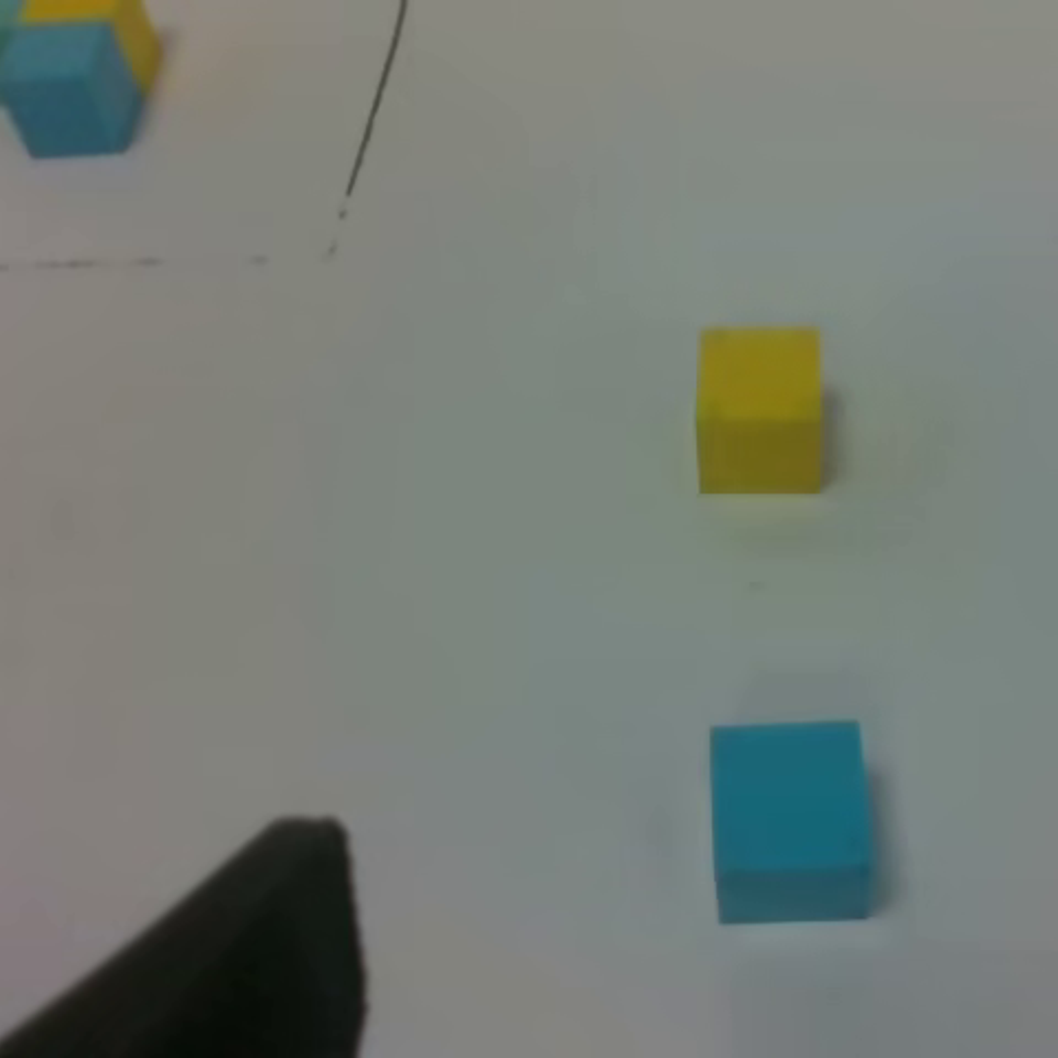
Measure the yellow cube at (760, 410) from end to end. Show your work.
Actual span ≈ 5.4 cm
Opposite edges: (760, 329), (760, 492)
Span in pixels = 492 − 329 = 163 px
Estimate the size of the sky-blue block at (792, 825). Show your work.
Actual span ≈ 5.2 cm
Opposite edges: (788, 723), (796, 919)
Span in pixels = √((796 − 788)² + (919 − 723)²) = 196 px
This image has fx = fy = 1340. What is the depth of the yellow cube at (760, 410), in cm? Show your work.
Distance = focal length × actual span ÷ span in pixels = 1340 × 5.4 ÷ 163 = 44.4 cm
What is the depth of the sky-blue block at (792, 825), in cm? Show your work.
Distance = focal length × actual span ÷ span in pixels = 1340 × 5.2 ÷ 196 = 35.6 cm
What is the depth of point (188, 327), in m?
0.514
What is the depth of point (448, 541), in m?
0.448
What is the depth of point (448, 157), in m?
0.576
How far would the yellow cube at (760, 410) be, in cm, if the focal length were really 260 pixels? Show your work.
Distance = focal length × actual span ÷ span in pixels = 260 × 5.4 ÷ 163 = 8.6 cm
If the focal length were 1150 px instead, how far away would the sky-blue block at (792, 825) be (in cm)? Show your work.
Distance = focal length × actual span ÷ span in pixels = 1150 × 5.2 ÷ 196 = 30.5 cm
